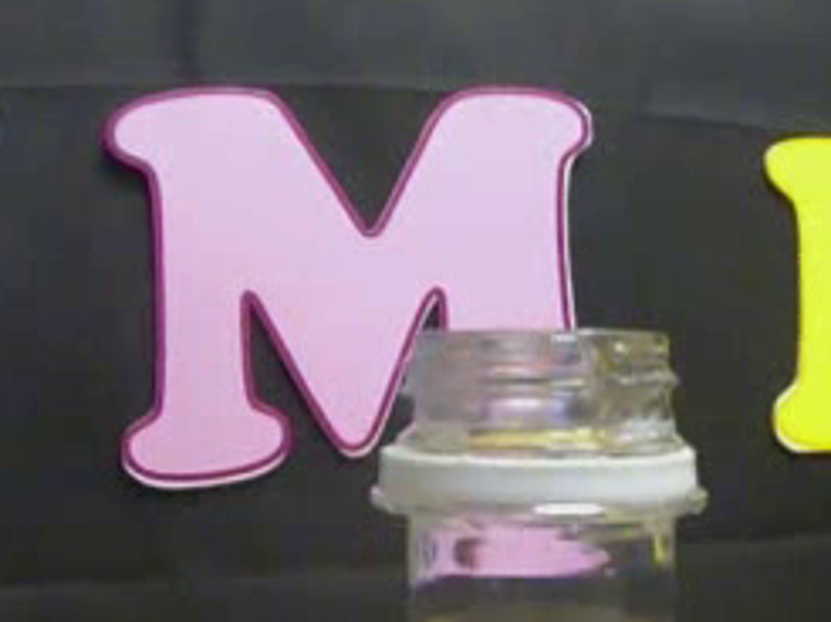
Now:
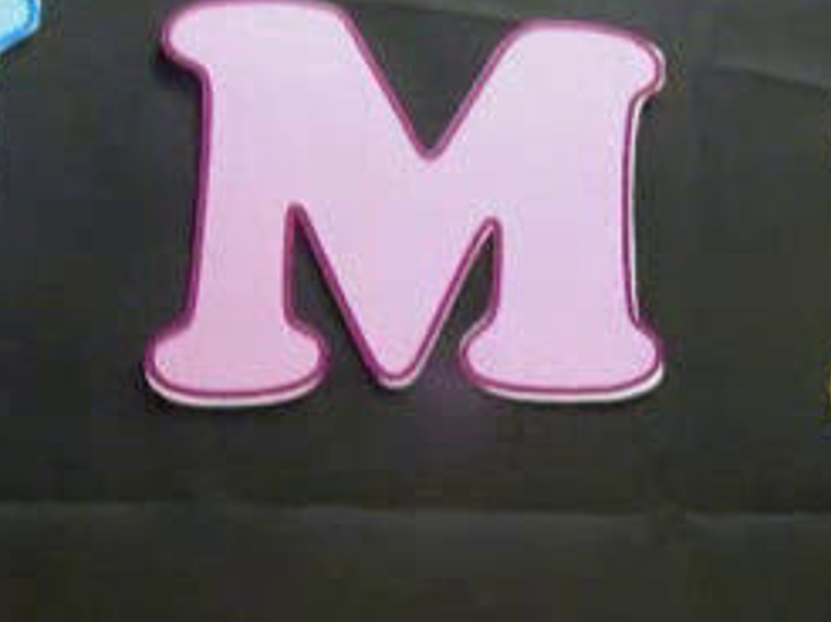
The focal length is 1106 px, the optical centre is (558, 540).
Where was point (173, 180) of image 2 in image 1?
[131, 275]
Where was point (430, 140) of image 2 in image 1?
[371, 217]
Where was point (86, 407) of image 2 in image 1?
[68, 491]
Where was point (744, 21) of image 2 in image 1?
[669, 66]
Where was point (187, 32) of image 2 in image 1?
[131, 130]
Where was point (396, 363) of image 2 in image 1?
[355, 434]
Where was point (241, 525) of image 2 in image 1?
[223, 593]
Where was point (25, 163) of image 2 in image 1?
out of view
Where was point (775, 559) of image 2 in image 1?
[728, 586]
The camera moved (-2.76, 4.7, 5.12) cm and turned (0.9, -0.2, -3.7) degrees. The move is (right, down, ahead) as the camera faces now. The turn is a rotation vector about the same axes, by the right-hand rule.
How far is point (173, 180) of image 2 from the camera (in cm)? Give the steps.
Match in image 1: (131, 275)
Lens distortion: too large to triangulate
Depth ≈ 61.2 cm
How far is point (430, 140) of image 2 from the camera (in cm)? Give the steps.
Match in image 1: (371, 217)
Lens distortion: too large to triangulate
Depth ≈ 67.3 cm
